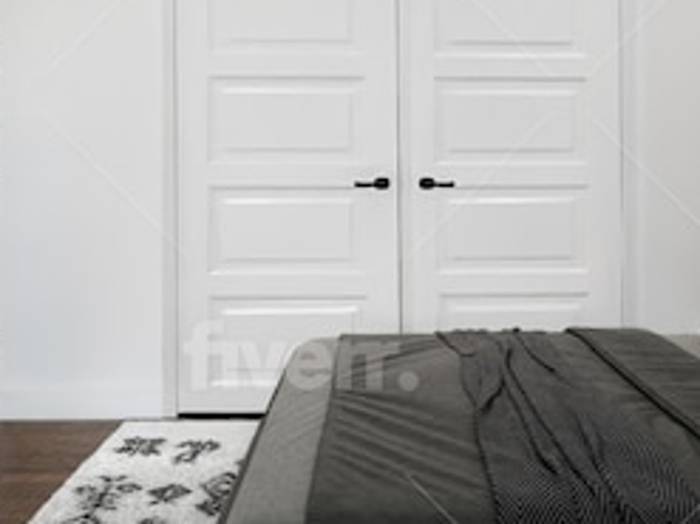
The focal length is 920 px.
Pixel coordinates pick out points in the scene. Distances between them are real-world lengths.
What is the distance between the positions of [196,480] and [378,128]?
1663mm

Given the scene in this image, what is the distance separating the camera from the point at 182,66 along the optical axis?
404cm

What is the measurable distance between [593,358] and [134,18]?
2507mm

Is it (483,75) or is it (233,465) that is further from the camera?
(483,75)

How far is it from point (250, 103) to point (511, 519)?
9.18ft

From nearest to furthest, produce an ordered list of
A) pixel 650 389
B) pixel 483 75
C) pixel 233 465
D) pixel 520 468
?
pixel 520 468, pixel 650 389, pixel 233 465, pixel 483 75

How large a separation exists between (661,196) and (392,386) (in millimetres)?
2198

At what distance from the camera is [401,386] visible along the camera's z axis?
2.40 metres

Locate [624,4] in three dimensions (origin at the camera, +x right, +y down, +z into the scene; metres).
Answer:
(1.23, -1.16, 3.99)

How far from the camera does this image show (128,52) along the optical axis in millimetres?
4019

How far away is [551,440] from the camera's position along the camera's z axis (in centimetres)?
191

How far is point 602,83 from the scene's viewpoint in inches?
159

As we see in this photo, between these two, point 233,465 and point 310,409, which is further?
point 233,465

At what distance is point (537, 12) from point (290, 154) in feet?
4.16

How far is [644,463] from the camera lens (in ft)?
5.80

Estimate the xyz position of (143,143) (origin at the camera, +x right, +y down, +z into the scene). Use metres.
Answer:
(-0.90, -0.53, 4.06)

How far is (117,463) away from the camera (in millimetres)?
3496

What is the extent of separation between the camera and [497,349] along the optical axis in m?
2.73

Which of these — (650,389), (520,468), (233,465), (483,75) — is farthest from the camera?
(483,75)

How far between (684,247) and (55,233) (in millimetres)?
2784

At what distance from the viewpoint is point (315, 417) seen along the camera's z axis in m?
2.21

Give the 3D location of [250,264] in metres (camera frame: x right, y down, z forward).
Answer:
(-0.43, 0.00, 4.14)

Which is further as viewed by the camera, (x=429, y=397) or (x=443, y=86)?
(x=443, y=86)
